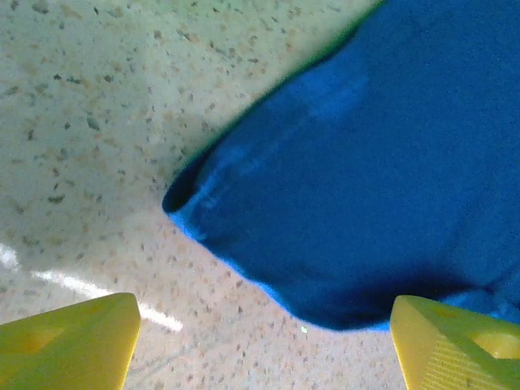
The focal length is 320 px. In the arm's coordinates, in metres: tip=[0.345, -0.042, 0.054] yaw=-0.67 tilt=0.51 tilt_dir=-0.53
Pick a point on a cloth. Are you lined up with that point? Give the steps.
Cloth: at (361, 188)
Going straight down, the gripper lands at: (219, 250)
Offset right in the image ≈ 0.073 m
Offset up in the image ≈ 0.012 m
Image right, in the arm's axes = (cos(yaw), sin(yaw)) = (cos(-0.67), sin(-0.67)) = (0.784, -0.621)
Image up, in the arm's axes = (-sin(yaw), cos(yaw)) = (0.621, 0.784)
Move = offset right · image right + offset up · image up = 0.073 · (0.784, -0.621) + 0.012 · (0.621, 0.784) = (0.065, -0.036) m
Goal = tip + move = (0.345, -0.042) + (0.065, -0.036) = (0.410, -0.078) m
Length of the move = √(0.065² + (-0.036)²) = 0.074 m
Lined up (within 0.02 m)? 0.074 ≥ 0.02, so no
